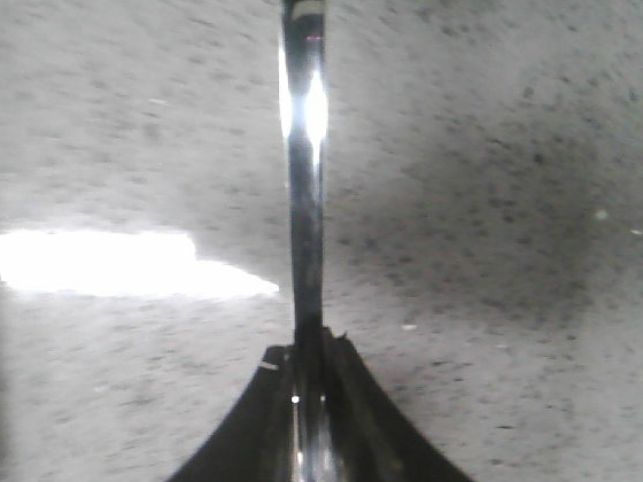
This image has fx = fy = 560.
From this vantage point, how far off is the point at [225, 222]? ~18.5 centimetres
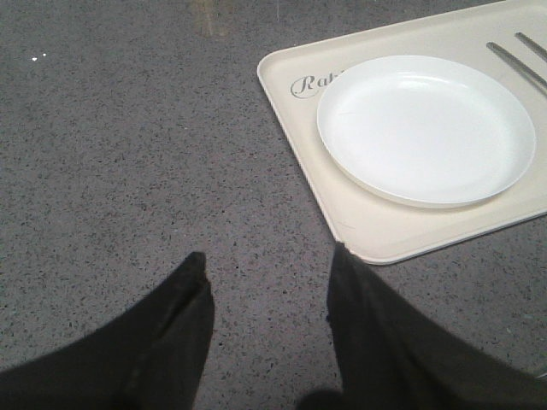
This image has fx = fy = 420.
From this vantage point, how far off is the point at [36, 153]? ~39.2 centimetres
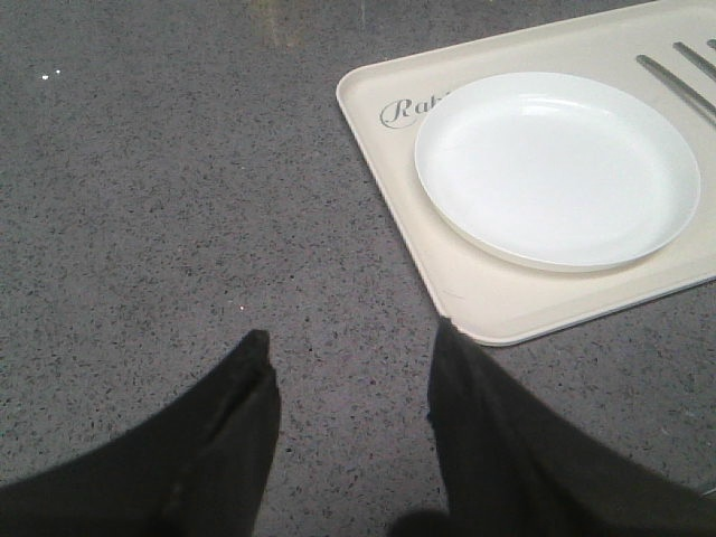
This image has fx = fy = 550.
From this vantage point, how far off is the point at [290, 34]? ~51.6 centimetres
